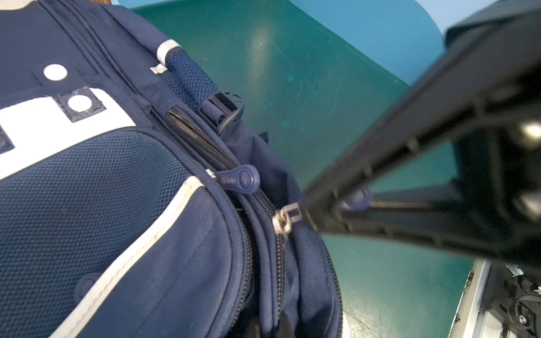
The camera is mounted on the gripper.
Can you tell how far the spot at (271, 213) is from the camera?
115 mm.

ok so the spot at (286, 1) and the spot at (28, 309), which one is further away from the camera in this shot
The spot at (286, 1).

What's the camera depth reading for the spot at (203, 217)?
109 mm.

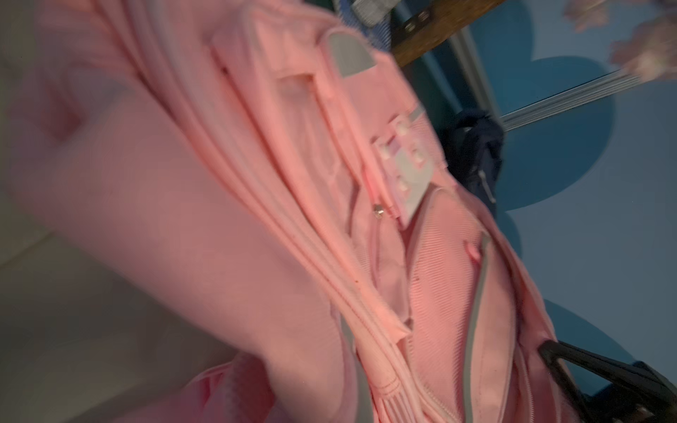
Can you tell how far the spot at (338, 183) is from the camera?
162 mm.

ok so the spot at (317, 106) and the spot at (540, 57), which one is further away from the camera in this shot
The spot at (540, 57).

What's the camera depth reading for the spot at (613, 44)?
498 mm.

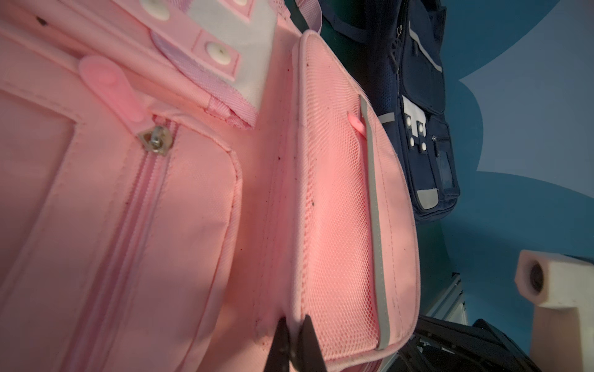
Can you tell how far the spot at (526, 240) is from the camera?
423 mm.

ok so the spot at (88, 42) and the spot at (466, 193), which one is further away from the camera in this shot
The spot at (466, 193).

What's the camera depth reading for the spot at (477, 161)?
459 mm.

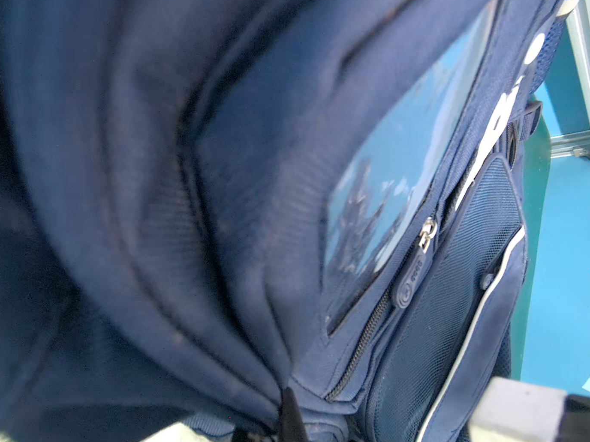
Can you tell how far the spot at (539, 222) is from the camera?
583 mm.

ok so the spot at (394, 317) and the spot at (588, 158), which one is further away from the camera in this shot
The spot at (588, 158).

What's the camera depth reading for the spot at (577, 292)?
537 mm.

